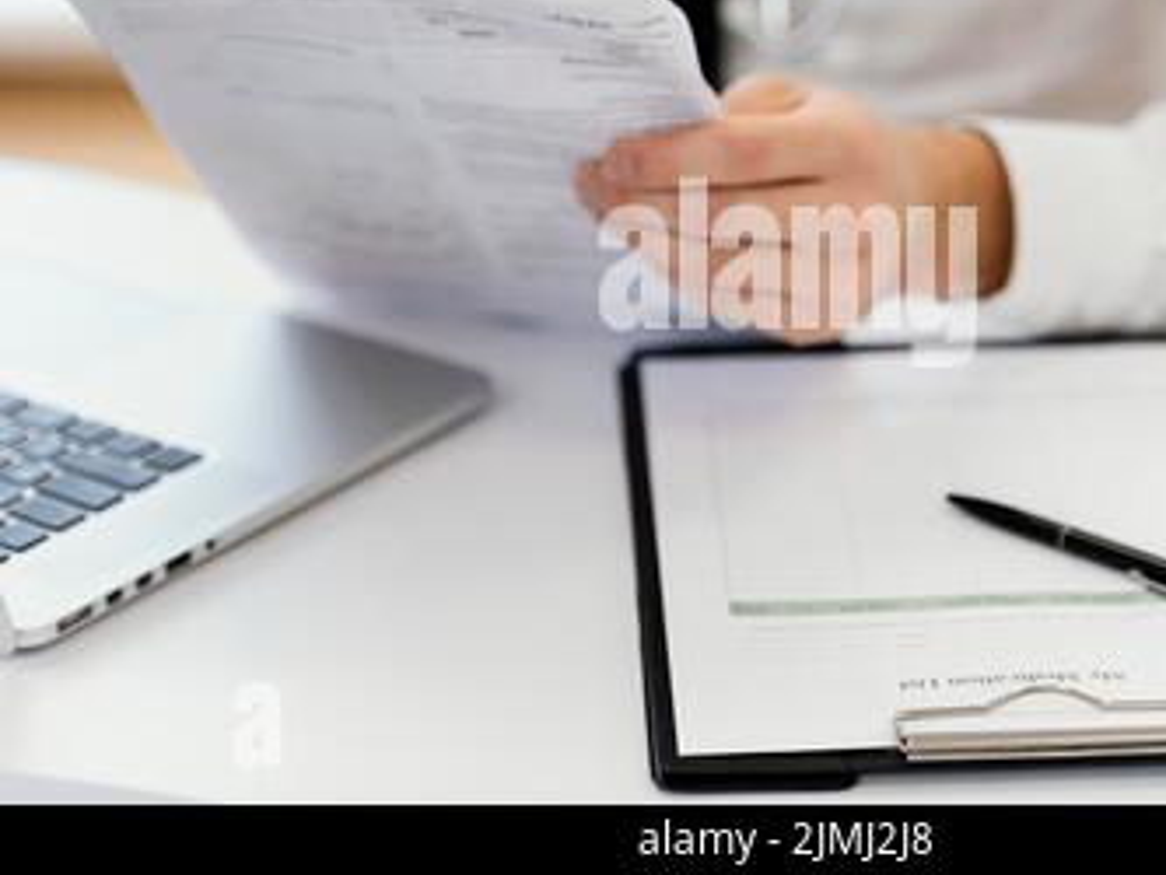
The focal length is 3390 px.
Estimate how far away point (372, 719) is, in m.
1.052
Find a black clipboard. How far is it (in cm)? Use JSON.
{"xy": [852, 764], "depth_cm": 102.1}
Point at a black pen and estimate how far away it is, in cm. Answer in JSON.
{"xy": [1122, 558], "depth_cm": 111.6}
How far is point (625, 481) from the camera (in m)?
1.197
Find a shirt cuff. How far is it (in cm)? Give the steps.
Position in the image: (1073, 225)
Opposite edges: (1073, 124), (1073, 327)
Apparent size = 327 - 124 = 203 px
True size ≈ 7.8 cm
Distance from the camera = focal length · true size / apparent size = 3390 · 7.8 / 203 = 130.3 cm
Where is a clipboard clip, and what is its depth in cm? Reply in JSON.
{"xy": [1048, 729], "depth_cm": 102.3}
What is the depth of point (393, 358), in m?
1.274
